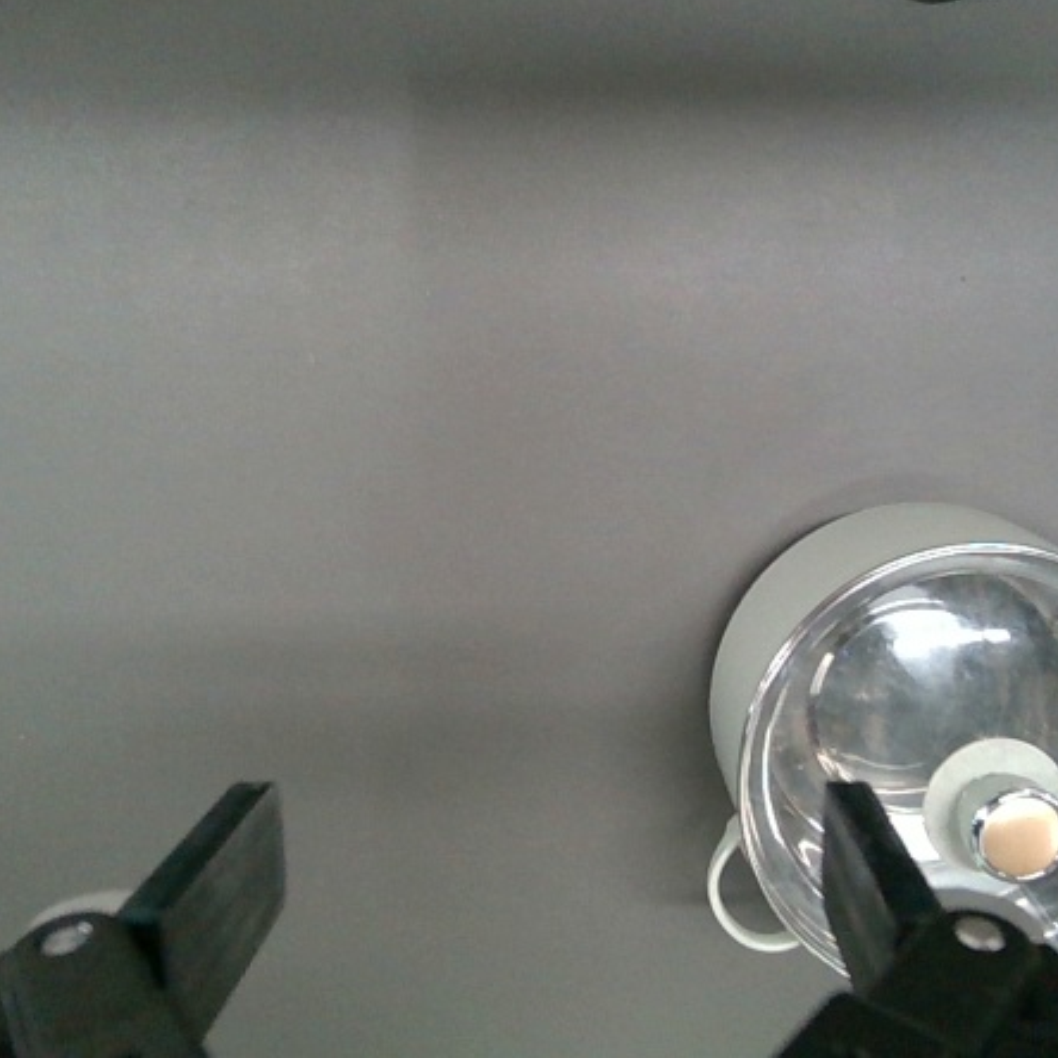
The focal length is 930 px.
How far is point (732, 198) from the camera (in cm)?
55.6
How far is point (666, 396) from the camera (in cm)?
57.2
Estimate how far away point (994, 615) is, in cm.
53.1
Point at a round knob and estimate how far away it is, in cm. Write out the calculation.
Pixel: (1021, 830)
Edge pixels: (1019, 789), (1019, 880)
Apparent span = 880 − 789 = 91 px
Actual span ≈ 4.0 cm
Depth = focal length × actual span / apparent span = 930 × 4.0 / 91 = 40.9 cm
